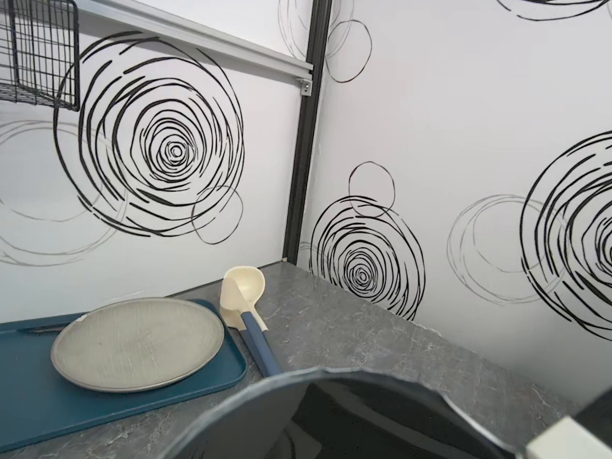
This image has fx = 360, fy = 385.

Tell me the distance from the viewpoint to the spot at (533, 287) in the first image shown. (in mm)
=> The depth is 592 mm.
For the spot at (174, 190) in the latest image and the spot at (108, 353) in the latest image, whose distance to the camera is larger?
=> The spot at (174, 190) in the latest image lies farther out.
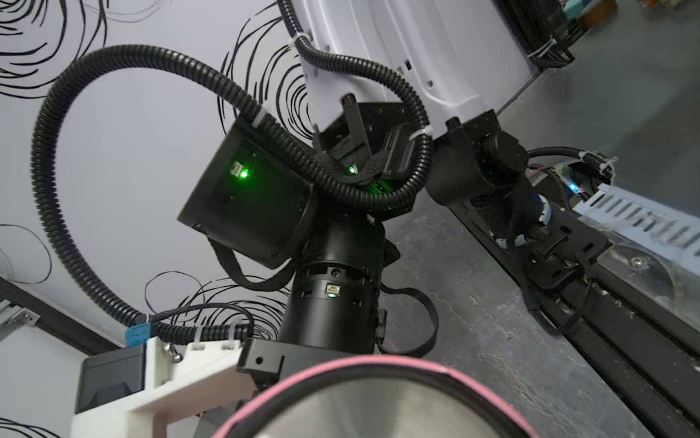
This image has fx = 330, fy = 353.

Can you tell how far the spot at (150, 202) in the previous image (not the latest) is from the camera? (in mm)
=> 644 mm or so.
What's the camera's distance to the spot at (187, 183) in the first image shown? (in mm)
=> About 687 mm from the camera.
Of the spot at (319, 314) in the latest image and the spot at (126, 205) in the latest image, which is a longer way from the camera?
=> Farther: the spot at (126, 205) in the latest image
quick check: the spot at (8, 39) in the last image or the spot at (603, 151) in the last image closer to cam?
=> Should be the spot at (603, 151) in the last image.
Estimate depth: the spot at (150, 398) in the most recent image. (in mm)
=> Roughly 157 mm.
